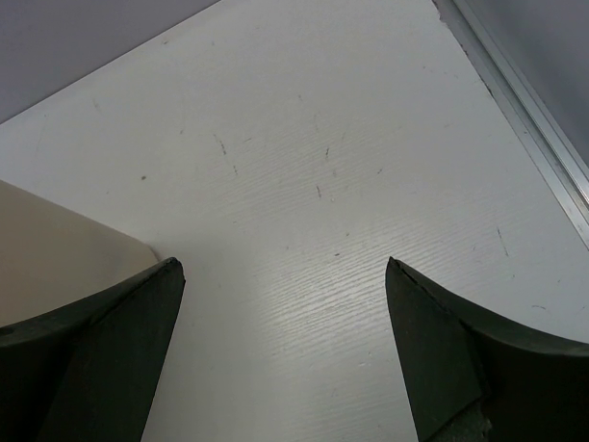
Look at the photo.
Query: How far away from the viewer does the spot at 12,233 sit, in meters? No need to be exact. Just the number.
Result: 0.26
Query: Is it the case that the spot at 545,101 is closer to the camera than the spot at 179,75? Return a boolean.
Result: true
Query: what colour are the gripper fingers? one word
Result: Black
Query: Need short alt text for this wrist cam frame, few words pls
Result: Gripper above a scuffed, empty surface
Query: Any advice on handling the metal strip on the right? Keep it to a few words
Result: Leave it alone, avoid bumping it
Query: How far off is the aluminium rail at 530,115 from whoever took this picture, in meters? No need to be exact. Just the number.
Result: 0.35
